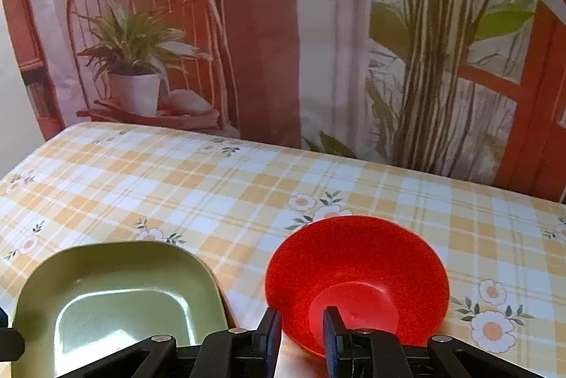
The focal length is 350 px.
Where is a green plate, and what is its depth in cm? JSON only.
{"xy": [69, 306], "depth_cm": 21.0}
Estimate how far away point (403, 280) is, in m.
0.254
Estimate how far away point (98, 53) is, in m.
0.546
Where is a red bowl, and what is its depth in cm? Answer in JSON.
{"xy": [368, 268], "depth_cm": 27.0}
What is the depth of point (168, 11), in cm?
43.9
